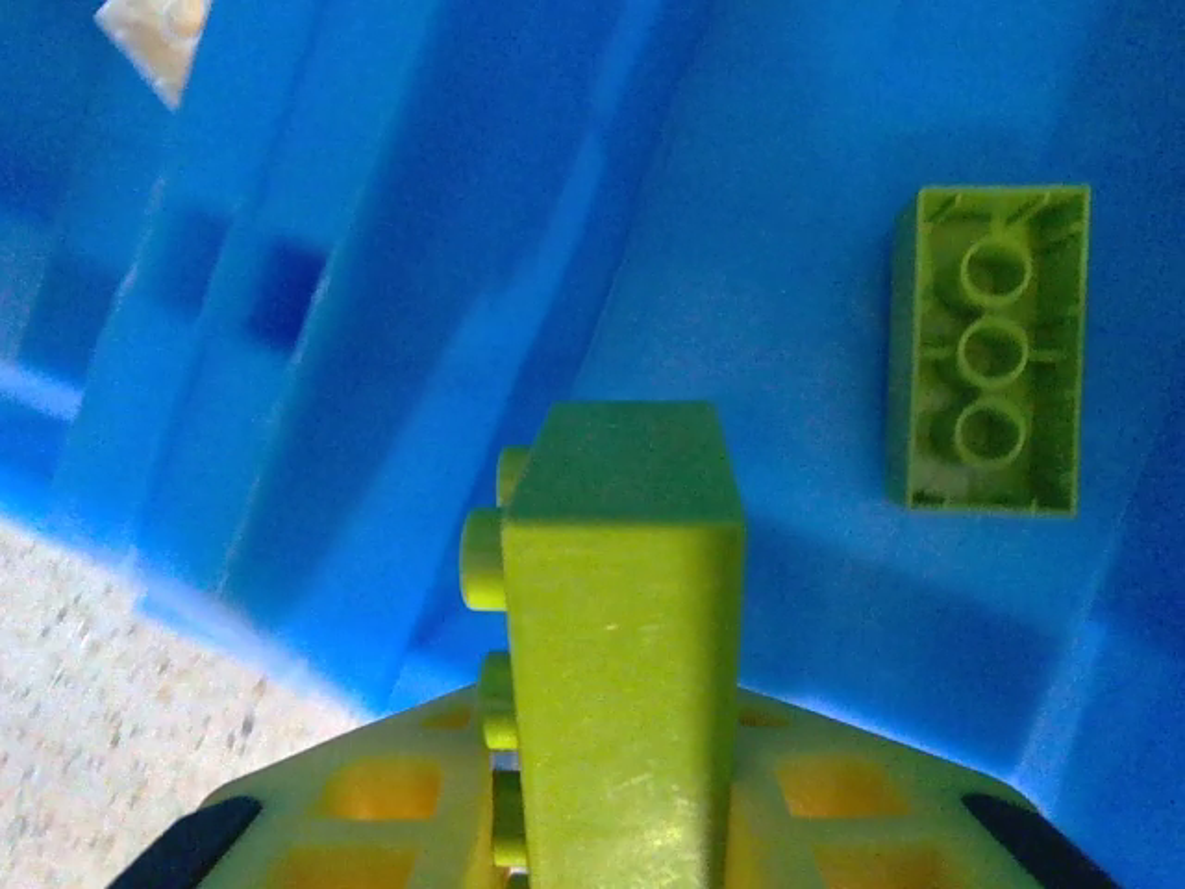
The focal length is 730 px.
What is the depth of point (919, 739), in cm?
16.3
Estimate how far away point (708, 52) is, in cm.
17.0
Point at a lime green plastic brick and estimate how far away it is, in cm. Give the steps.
Location: (989, 260)
Edge pixels: (981, 507), (993, 187)
Span in the image = sqrt((993 - 981)^2 + (507 - 187)^2) = 320 px
Physical span ≈ 6.4 cm
Depth = focal length * physical span / span in the image = 730 * 6.4 / 320 = 14.6 cm
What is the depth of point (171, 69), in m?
0.169
